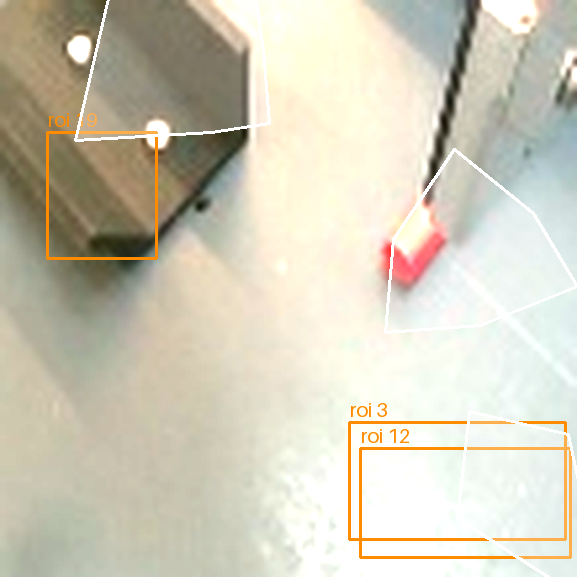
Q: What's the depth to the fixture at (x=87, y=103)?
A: 352mm
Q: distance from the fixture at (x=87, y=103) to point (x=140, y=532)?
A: 142mm
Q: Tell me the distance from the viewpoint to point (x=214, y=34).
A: 317mm
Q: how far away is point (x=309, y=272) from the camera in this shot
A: 335mm
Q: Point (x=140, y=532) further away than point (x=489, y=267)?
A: Nope
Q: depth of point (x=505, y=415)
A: 319mm
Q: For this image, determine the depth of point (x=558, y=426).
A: 319mm
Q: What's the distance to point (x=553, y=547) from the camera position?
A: 303mm
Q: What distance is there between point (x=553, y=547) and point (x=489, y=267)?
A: 84mm
